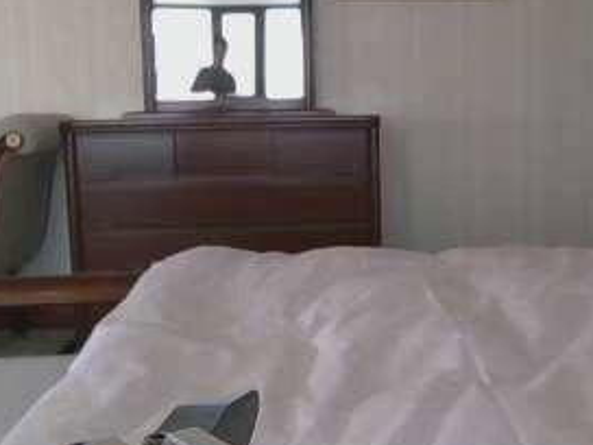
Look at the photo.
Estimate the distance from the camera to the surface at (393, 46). 12.1 feet.
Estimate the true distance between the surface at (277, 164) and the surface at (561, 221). Approximately 4.6 feet.
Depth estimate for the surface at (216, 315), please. It's about 4.3 feet away.
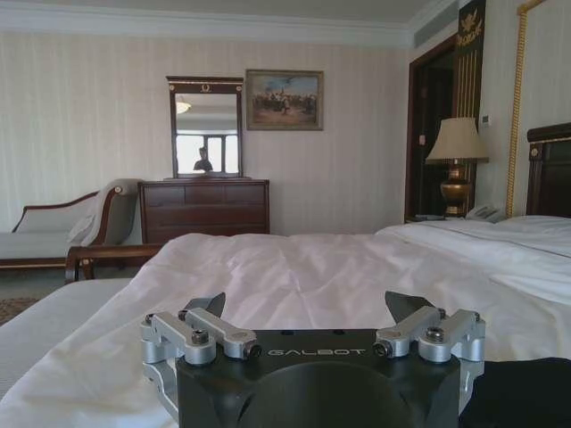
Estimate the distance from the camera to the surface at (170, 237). 10.5 feet.
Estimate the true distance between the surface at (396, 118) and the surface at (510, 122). Approximately 5.1 feet.
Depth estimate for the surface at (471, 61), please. It's about 9.0 feet away.
